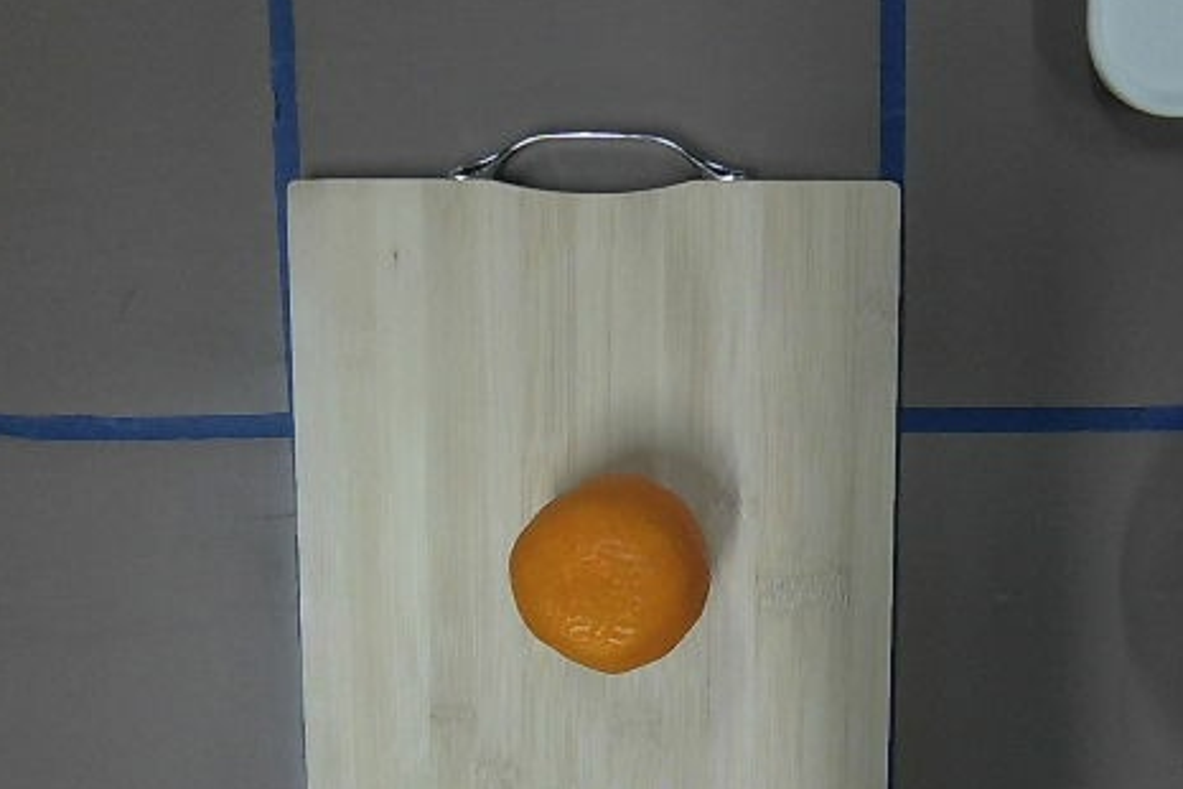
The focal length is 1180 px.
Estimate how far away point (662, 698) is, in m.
0.485
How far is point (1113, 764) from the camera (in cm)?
49.1
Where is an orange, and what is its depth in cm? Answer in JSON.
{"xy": [611, 571], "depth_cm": 40.8}
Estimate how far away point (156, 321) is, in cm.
48.6
